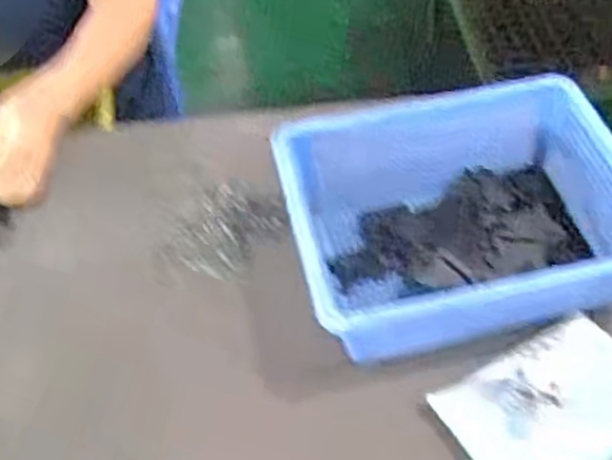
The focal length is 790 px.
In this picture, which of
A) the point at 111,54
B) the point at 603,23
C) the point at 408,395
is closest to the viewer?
the point at 408,395

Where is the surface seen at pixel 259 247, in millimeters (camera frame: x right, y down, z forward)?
(-46, 17, 796)

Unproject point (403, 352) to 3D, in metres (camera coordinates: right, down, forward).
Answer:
(0.084, 0.106, 0.680)

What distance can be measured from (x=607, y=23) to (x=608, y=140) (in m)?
0.938

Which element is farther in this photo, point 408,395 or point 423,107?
point 423,107

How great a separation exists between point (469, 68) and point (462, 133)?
4.616 feet

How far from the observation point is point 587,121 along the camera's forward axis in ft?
2.417

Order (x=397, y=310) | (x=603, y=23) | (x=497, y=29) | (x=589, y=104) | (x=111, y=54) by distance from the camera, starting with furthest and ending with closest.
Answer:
1. (x=497, y=29)
2. (x=603, y=23)
3. (x=111, y=54)
4. (x=589, y=104)
5. (x=397, y=310)

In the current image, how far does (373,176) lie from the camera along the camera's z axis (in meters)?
0.803

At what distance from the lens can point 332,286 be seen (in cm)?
78.7

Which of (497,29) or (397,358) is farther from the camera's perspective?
(497,29)

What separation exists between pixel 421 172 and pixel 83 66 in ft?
2.075

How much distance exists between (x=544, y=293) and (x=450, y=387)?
10.9cm

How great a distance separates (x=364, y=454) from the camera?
650mm

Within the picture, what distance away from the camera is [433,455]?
645 millimetres

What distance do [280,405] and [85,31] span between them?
722 mm

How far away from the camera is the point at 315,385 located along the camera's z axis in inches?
26.84

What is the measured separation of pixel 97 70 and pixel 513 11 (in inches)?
37.12

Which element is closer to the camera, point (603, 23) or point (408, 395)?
point (408, 395)

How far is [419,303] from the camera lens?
2.005ft

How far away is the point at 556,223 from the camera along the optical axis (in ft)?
2.552

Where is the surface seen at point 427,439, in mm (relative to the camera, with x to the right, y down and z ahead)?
(100, 173, 652)

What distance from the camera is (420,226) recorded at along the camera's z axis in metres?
0.765
